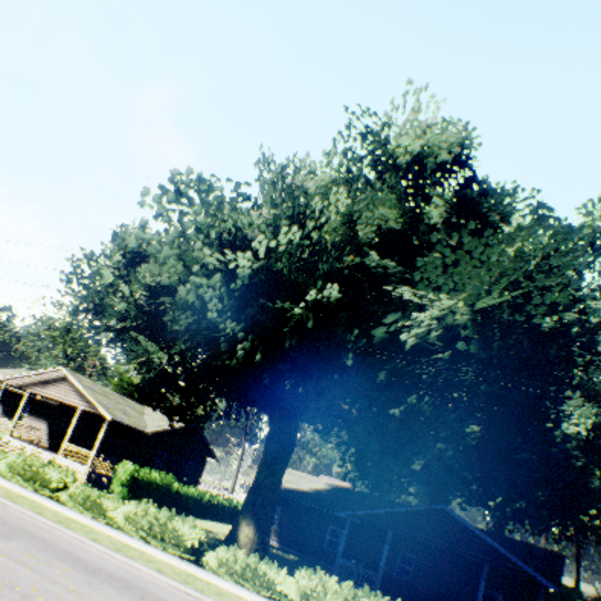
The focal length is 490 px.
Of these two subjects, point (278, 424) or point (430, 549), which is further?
point (430, 549)

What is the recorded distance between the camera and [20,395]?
38861 mm

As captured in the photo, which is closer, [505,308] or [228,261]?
[505,308]

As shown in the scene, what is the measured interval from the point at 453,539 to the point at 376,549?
7535mm

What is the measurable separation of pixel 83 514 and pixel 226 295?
10.8 metres

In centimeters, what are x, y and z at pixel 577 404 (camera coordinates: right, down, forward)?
(2076, 819, 3862)

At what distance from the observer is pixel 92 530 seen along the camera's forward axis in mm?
16156

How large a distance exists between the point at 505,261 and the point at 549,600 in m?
58.0

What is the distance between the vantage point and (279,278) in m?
17.4

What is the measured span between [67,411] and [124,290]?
66.2 ft

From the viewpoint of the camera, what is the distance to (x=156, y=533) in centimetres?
1719

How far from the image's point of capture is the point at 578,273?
23085mm

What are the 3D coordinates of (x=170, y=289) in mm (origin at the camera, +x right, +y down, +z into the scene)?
(-6234, -444, 22732)

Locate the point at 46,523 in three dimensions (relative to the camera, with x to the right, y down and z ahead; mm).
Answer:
(-8605, 7583, 15049)

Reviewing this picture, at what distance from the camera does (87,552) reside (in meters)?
13.3

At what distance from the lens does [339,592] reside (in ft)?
49.0

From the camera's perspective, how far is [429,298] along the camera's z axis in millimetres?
17870

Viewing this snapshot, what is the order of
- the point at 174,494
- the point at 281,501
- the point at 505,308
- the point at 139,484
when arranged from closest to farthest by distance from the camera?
the point at 505,308, the point at 139,484, the point at 174,494, the point at 281,501

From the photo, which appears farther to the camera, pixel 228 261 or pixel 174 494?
pixel 174 494

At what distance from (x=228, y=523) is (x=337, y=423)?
16.8 m

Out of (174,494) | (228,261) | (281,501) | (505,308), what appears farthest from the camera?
(281,501)

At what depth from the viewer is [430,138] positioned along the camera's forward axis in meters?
23.3

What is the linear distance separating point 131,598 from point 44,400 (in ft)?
106
